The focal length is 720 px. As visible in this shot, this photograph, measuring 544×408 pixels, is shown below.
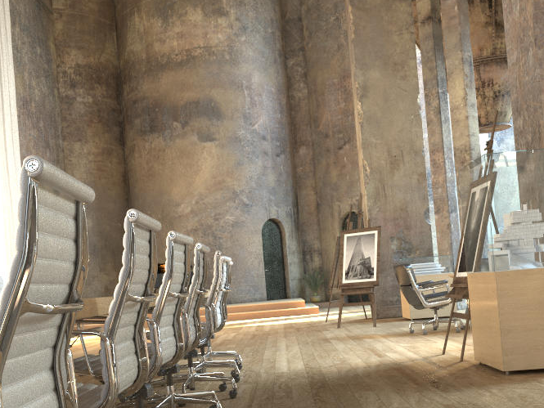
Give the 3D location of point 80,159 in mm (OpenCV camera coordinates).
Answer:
(-5423, -1276, 20264)

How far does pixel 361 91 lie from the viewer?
13.3 meters

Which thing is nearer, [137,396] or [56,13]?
[137,396]

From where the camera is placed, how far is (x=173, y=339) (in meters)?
3.39

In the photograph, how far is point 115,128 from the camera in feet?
70.1

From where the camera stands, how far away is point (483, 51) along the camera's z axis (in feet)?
49.1

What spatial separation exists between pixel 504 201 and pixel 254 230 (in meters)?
36.8

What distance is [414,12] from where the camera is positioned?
51.0ft

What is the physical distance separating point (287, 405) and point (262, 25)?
58.1ft

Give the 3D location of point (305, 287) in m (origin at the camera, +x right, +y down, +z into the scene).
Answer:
(0.99, 2.47, 21.27)

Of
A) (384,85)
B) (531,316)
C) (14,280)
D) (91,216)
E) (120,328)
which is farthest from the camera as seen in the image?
(91,216)

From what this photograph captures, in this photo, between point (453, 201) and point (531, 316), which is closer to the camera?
point (531, 316)

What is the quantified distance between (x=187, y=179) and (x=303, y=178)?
147 inches

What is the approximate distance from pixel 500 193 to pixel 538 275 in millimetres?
48966

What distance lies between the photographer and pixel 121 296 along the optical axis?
213cm

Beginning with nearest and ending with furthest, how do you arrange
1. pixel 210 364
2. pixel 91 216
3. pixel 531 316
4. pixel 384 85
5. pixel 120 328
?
pixel 120 328, pixel 531 316, pixel 210 364, pixel 384 85, pixel 91 216

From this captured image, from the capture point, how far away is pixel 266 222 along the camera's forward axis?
20.3 meters

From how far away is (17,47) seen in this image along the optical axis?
17149mm

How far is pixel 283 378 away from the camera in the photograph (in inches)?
223

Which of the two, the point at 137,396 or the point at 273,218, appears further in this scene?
the point at 273,218

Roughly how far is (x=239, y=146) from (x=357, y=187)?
3.44m

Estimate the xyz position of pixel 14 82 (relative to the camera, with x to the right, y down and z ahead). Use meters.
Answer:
(-5.81, -2.73, 16.20)

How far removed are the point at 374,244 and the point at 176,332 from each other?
812 cm
